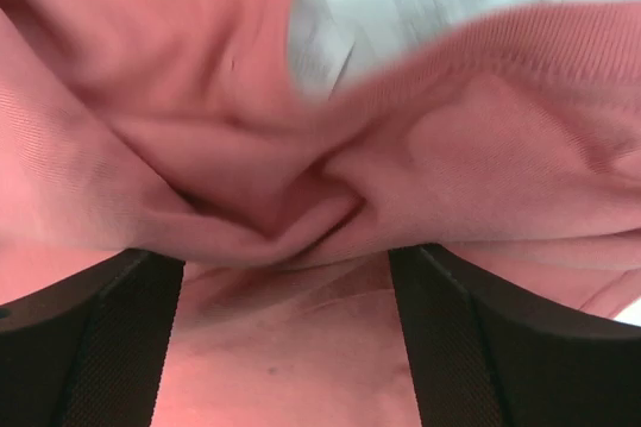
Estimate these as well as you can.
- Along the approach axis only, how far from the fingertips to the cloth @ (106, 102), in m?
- roughly 0.019 meters
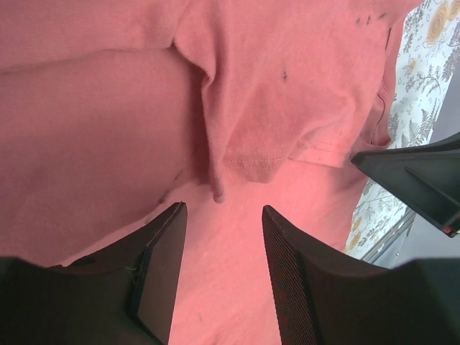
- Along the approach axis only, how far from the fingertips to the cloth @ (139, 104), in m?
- roughly 0.025 meters
